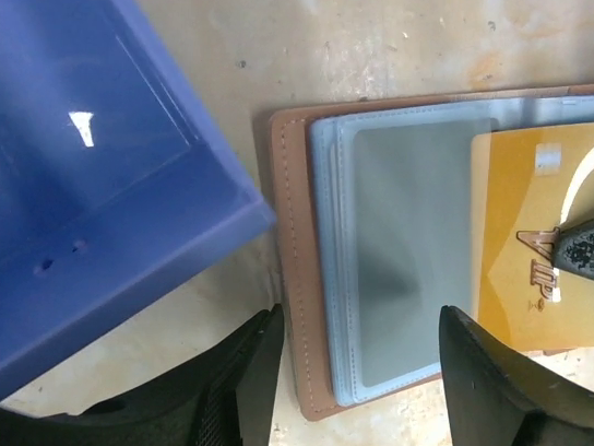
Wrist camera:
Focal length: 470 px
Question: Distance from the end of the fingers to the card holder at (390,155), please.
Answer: ~5.1 centimeters.

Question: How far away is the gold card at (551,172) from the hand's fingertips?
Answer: ~8.1 centimeters.

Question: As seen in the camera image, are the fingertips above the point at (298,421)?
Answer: Yes.

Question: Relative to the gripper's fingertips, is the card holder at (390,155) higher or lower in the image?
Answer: Higher.

